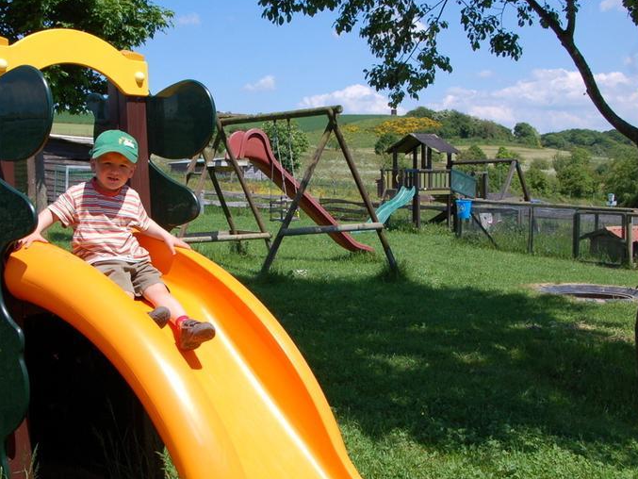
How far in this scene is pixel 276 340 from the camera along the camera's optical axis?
3.27 m

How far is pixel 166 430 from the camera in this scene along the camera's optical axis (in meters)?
2.47

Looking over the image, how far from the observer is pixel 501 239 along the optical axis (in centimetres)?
1579

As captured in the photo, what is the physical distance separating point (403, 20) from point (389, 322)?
111 inches

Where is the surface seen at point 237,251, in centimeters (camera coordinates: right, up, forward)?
(-130, -19, 1242)

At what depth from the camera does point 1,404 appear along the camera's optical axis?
2848 mm

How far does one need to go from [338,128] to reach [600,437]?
5.96 meters

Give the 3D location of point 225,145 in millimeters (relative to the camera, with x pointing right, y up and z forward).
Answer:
(-1288, 1294, 10795)

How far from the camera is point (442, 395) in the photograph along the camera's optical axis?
5086 mm

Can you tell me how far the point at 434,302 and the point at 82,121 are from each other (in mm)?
60873

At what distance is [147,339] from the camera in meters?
2.61

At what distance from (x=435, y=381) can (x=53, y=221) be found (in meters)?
3.07

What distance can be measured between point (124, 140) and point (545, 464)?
262cm

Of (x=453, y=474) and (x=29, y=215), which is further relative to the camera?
(x=453, y=474)

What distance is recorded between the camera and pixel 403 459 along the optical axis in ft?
13.3

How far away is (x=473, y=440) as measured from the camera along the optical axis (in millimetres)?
4371

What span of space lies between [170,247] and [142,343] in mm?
1025

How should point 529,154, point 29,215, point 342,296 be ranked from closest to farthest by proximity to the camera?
point 29,215 < point 342,296 < point 529,154

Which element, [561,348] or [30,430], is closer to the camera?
[30,430]

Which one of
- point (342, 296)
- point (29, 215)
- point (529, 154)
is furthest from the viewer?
point (529, 154)

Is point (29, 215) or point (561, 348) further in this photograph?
point (561, 348)

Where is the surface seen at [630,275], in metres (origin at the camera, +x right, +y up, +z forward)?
(4.89, -0.57, 12.58)

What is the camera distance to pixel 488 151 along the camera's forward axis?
5464 cm
